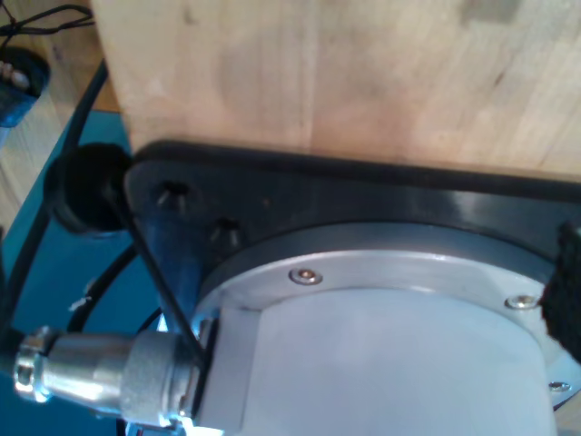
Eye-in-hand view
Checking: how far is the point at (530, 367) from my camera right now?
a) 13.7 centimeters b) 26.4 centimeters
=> a
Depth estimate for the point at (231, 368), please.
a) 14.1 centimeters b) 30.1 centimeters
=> a
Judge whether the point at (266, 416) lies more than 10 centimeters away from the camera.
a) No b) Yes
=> b
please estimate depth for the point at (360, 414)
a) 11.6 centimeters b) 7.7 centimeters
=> a
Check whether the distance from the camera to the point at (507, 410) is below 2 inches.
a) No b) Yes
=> a
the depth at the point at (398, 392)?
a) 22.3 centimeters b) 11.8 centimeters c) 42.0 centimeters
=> b
